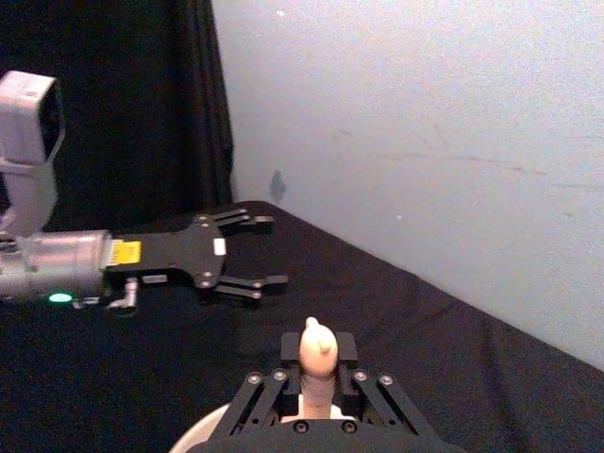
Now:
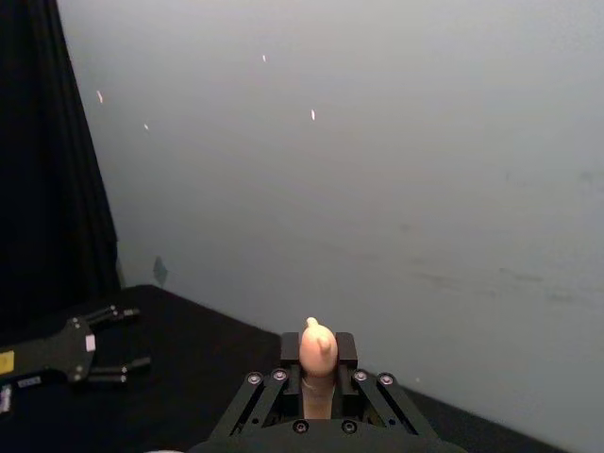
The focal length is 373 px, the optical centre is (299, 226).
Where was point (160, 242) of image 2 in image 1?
[282, 153]
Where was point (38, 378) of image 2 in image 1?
[164, 277]
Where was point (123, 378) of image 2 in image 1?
[256, 295]
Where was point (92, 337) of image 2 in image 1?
[221, 240]
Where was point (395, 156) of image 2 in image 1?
out of view
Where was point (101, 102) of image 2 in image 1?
out of view
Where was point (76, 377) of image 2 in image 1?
[204, 284]
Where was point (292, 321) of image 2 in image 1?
[439, 261]
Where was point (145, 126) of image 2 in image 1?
[280, 12]
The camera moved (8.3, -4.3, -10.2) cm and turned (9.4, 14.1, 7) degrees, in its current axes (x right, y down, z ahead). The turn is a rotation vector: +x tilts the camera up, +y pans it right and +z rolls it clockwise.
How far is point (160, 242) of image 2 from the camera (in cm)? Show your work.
Match in image 1: (282, 153)
Lens distortion: small
Without the rotation = (282, 153) rotated by (-9.4, -14.1, -7) degrees = (183, 222)
Shift in x = 183 - 160 = 23 px
Pixels from centre = 183 - 299 = -116 px
Depth = (focal length · move right - pixels from centre · move ahead) / shift = (373 · 8.3 - (-116) · (-10.2)) / 23 = (3095.9 - 1183.2) / 23 = 1912.7 / 23 = 83.2 cm
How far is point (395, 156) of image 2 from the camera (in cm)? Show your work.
Match in image 1: out of view, so can't triangulate
Estimated depth ≈ 43.1 cm
